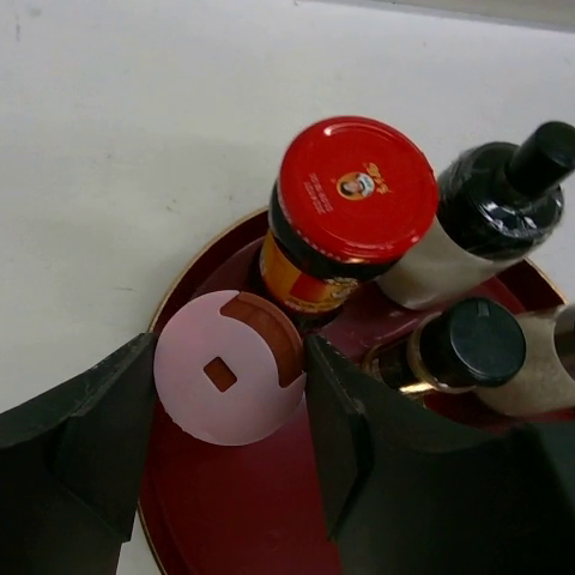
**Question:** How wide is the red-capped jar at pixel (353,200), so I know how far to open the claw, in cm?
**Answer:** 6.2 cm

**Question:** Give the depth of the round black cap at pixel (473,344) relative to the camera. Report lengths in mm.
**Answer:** 202 mm

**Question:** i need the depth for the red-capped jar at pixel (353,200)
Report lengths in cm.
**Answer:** 18.5 cm

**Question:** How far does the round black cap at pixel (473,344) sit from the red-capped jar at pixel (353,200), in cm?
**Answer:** 8.3 cm

